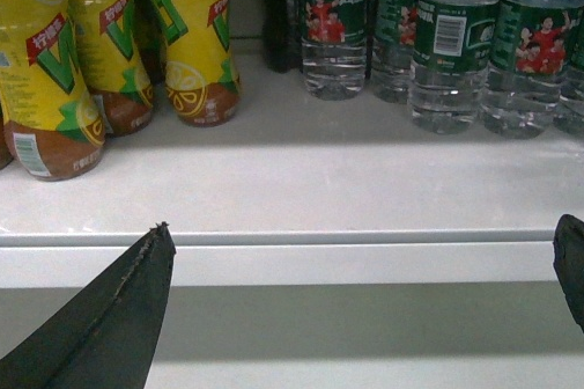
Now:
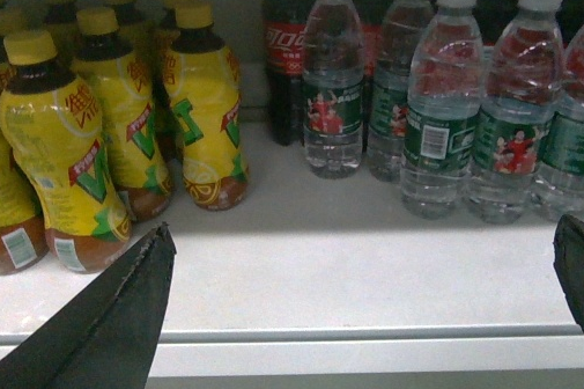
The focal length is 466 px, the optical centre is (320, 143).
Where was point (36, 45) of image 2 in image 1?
out of view
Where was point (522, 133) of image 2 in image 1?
[550, 21]
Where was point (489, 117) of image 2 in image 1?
[512, 6]
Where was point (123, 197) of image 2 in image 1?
[96, 101]
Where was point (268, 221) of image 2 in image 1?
[261, 136]
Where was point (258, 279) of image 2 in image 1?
[248, 187]
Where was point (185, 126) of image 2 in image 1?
[167, 18]
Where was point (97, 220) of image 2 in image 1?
[63, 113]
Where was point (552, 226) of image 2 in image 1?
[579, 140]
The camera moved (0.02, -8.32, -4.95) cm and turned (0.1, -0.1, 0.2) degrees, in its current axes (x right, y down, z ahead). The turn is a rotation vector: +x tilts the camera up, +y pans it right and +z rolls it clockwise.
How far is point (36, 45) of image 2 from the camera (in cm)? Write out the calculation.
Match in image 1: out of view, so can't triangulate
Estimated depth: about 31.5 cm
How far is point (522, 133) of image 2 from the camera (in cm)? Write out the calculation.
Match in image 1: (550, 21)
Lens distortion: small
With the camera's turn undone = (550, 21) rotated by (-0.1, 0.1, -0.2) degrees = (550, 21)
Parallax in y = 21 - 133 = -112 px
Pixels from centre = 21 - 143 = -122 px
Depth = (focal length * move down - pixels from centre * move ahead) / parallax = (466 * (-8.32) - (-122) * (-4.95)) / (-112) = (-3877.12 - 603.9) / (-112) = -4481.02 / (-112) = 40.0 cm
